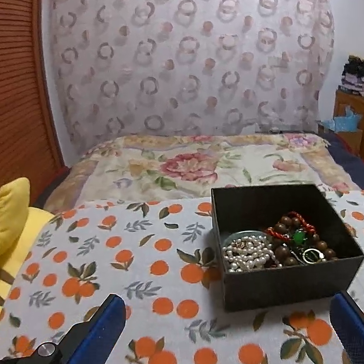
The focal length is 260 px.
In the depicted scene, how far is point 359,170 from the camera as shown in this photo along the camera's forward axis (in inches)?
38.88

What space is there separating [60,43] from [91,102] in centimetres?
63.0

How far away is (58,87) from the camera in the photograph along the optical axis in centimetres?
190.9

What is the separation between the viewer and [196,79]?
1.941 metres

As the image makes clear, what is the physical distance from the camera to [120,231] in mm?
330

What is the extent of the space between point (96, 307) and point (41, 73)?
1167mm

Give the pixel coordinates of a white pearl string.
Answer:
(246, 251)

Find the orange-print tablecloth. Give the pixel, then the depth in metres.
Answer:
[187, 339], 0.187 metres

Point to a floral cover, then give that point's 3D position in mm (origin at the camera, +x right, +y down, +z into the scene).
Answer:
[196, 165], at (62, -76, 1158)

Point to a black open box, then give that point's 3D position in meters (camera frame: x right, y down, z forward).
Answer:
[290, 285], at (0.090, 0.086, 0.186)

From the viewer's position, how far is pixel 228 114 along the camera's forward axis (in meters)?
2.074

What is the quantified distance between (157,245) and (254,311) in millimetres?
141

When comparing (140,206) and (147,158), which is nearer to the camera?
(140,206)

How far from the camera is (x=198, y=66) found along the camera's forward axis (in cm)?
188.8

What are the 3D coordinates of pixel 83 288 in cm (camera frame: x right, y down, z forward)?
(-11.3, 11.0, 24.9)

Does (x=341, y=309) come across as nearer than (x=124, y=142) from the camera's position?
Yes

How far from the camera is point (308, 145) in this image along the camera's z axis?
1.263 metres

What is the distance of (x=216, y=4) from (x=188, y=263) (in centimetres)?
204.7

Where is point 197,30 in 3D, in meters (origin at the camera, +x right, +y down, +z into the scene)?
(0.061, -1.200, 1.752)

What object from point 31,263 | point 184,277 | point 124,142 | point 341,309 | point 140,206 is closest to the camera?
point 341,309

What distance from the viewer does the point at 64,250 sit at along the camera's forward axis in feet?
1.006
